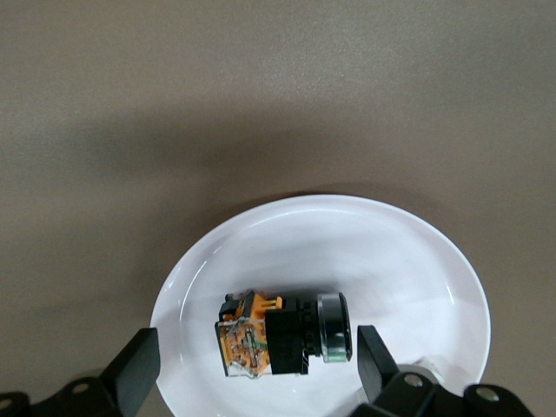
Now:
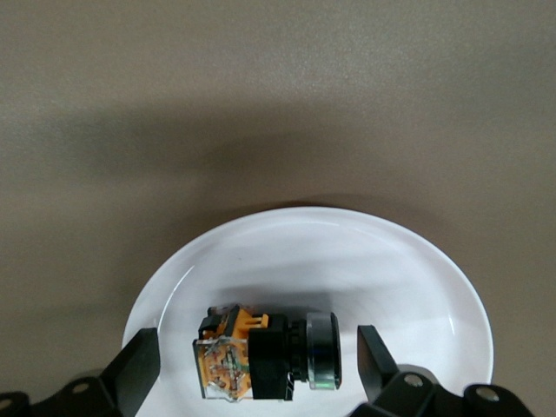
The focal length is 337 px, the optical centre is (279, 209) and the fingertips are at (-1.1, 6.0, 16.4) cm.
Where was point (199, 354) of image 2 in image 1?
[221, 334]
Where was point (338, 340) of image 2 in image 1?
[347, 318]
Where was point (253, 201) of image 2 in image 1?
[263, 192]
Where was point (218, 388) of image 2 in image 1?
[239, 366]
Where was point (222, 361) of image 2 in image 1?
[242, 341]
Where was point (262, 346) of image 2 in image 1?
[278, 326]
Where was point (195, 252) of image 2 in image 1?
[210, 244]
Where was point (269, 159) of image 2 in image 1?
[276, 154]
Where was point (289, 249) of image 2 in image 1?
[299, 236]
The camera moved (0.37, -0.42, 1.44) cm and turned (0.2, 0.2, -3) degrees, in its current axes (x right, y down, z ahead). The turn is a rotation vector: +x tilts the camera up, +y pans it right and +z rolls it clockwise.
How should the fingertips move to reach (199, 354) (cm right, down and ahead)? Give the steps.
In image 1: (221, 334)
Lens distortion: small
Corrected for the turn = (221, 334) rotated by (-0.2, -0.2, 3) degrees = (213, 332)
Shift in y = 332 - 354 = -22 px
Pixels from centre = 332 - 209 = 123 px
Depth = (focal length * move down - pixels from centre * move ahead) / shift = (337 * (-0.42) - 123 * 1.44) / (-22) = (-141.54 - 177.12) / (-22) = -318.66 / (-22) = 14.5 cm
Right of the camera = (x - centre x) * depth / focal length = (199 - 279) * 14.5 / 337 = -3.4 cm
Down from the camera = (y - centre y) * depth / focal length = (354 - 209) * 14.5 / 337 = 6.2 cm
From the fingertips = (right, down, depth) - fingertips = (-3.4, 6.2, 14.5) - (-1.1, 6.0, 16.4) = (-2.3, 0.2, -1.9) cm
Would the fingertips close on that exact spot? maybe
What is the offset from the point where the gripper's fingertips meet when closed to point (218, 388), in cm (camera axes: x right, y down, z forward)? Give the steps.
In image 1: (239, 366)
Lens distortion: small
Corrected for the turn = (239, 366) rotated by (-0.2, -0.2, 3) degrees = (230, 365)
Shift in y = 365 - 388 = -23 px
Pixels from centre = 365 - 209 = 156 px
Depth = (focal length * move down - pixels from centre * move ahead) / shift = (337 * (-0.42) - 156 * 1.44) / (-23) = (-141.54 - 224.64) / (-23) = -366.18 / (-23) = 15.9 cm
Right of the camera = (x - centre x) * depth / focal length = (218 - 279) * 15.9 / 337 = -2.9 cm
Down from the camera = (y - centre y) * depth / focal length = (388 - 209) * 15.9 / 337 = 8.4 cm
From the fingertips = (right, down, depth) - fingertips = (-2.9, 8.4, 15.9) - (-1.1, 6.0, 16.4) = (-1.8, 2.4, -0.5) cm
Would the fingertips close on that exact spot? no
